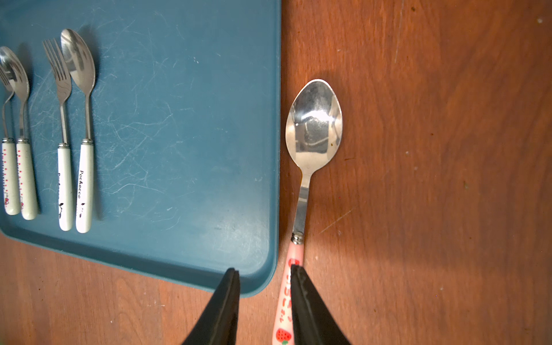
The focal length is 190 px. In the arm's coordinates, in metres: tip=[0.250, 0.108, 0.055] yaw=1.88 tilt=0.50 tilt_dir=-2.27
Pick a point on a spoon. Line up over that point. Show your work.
Spoon: pixel (315, 122)
Where the gripper would land: (283, 248)
Offset right in the image ≈ 0.020 m
Offset up in the image ≈ 0.076 m
Image right, in the arm's axes = (cos(yaw), sin(yaw)) = (cos(1.88), sin(1.88)) = (-0.304, 0.953)
Image up, in the arm's axes = (-sin(yaw), cos(yaw)) = (-0.953, -0.304)
Move = offset right * image right + offset up * image up = 0.020 * (-0.304, 0.953) + 0.076 * (-0.953, -0.304) = (-0.079, -0.004) m
Goal = tip + move = (0.250, 0.108) + (-0.079, -0.004) = (0.171, 0.104) m
Length of the move = sqrt((-0.079)^2 + (-0.004)^2) = 0.079 m
Lined up before moving (within 0.02 m)? 0.079 >= 0.02, so no
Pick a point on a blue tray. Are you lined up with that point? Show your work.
Blue tray: pixel (187, 92)
Where the gripper would land: (283, 248)
Offset right in the image ≈ -0.080 m
Offset up in the image ≈ 0.104 m
Image right, in the arm's axes = (cos(yaw), sin(yaw)) = (cos(1.88), sin(1.88)) = (-0.304, 0.953)
Image up, in the arm's axes = (-sin(yaw), cos(yaw)) = (-0.953, -0.304)
Move = offset right * image right + offset up * image up = -0.080 * (-0.304, 0.953) + 0.104 * (-0.953, -0.304) = (-0.075, -0.108) m
Goal = tip + move = (0.250, 0.108) + (-0.075, -0.108) = (0.175, 0.000) m
Length of the move = sqrt((-0.075)^2 + (-0.108)^2) = 0.131 m
Lined up (within 0.02 m)? 0.131 >= 0.02, so no
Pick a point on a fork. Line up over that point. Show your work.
Fork: pixel (66, 203)
Where the gripper would land: (283, 248)
Offset right in the image ≈ -0.221 m
Offset up in the image ≈ 0.014 m
Image right, in the arm's axes = (cos(yaw), sin(yaw)) = (cos(1.88), sin(1.88)) = (-0.304, 0.953)
Image up, in the arm's axes = (-sin(yaw), cos(yaw)) = (-0.953, -0.304)
Move = offset right * image right + offset up * image up = -0.221 * (-0.304, 0.953) + 0.014 * (-0.953, -0.304) = (0.054, -0.215) m
Goal = tip + move = (0.250, 0.108) + (0.054, -0.215) = (0.304, -0.107) m
Length of the move = sqrt(0.054^2 + (-0.215)^2) = 0.222 m
Lined up before moving (within 0.02 m)? 0.222 >= 0.02, so no
